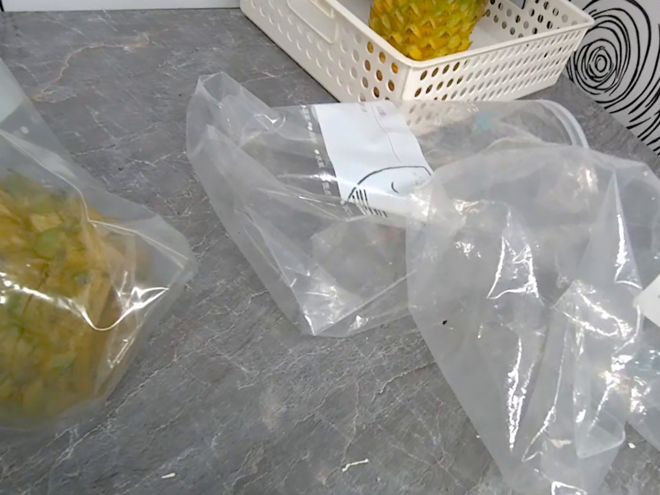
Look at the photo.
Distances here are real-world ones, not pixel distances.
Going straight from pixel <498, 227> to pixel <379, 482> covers 144 mm.
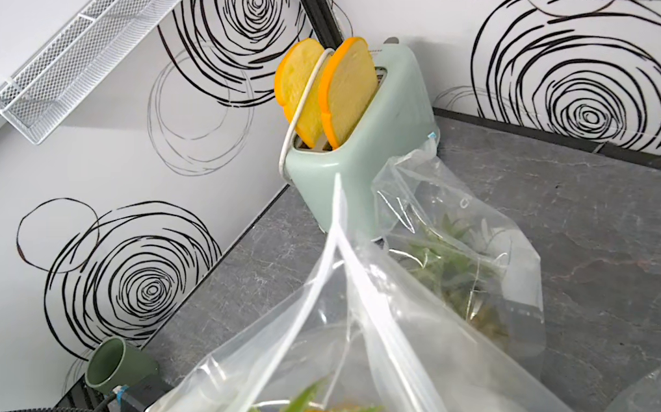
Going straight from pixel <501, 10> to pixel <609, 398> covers 434 mm.
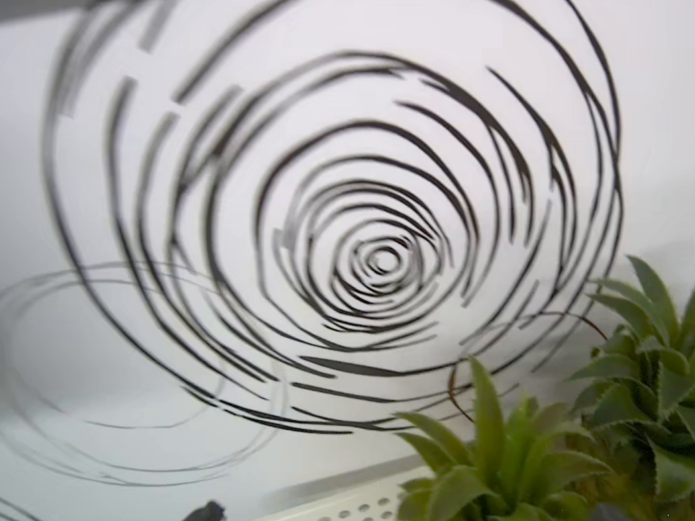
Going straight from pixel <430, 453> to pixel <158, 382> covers 201 mm.
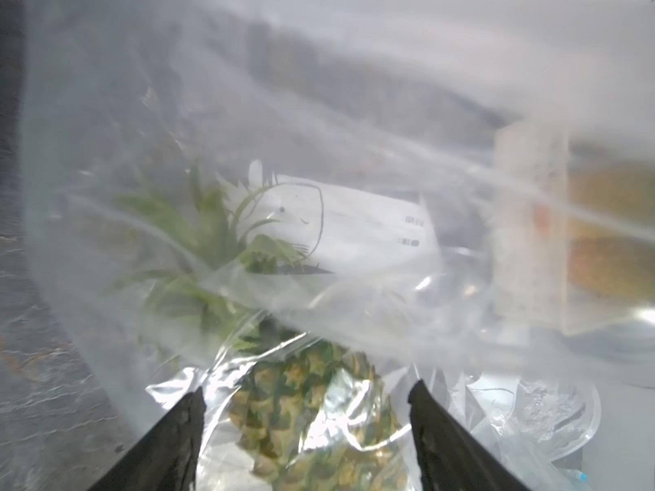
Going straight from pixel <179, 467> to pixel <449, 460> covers 74 mm.
